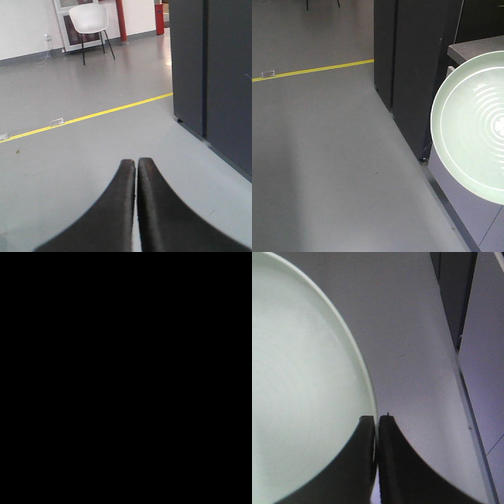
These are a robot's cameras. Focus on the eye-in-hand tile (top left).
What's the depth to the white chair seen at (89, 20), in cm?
356.8 centimetres
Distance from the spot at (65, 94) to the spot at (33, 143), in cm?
89.7 centimetres
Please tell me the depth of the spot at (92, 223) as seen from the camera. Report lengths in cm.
7.0 centimetres
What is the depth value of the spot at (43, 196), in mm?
1422 millimetres
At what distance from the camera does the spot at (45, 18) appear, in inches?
155.9 inches
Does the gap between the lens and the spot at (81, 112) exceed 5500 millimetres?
No
